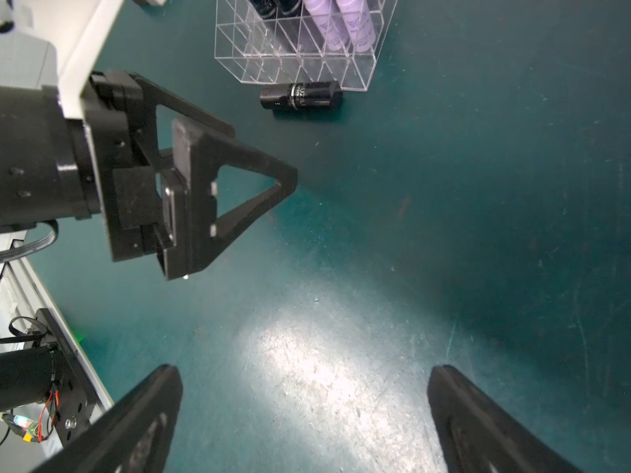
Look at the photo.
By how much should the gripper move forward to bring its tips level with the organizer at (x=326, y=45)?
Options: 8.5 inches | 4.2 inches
8.5 inches
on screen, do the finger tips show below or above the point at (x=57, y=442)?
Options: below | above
above
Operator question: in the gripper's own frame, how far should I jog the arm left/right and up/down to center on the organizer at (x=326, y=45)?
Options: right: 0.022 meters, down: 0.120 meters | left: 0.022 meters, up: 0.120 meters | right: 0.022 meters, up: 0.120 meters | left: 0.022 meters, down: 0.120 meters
right: 0.022 meters, up: 0.120 meters
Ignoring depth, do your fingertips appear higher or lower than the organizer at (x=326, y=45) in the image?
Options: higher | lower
lower
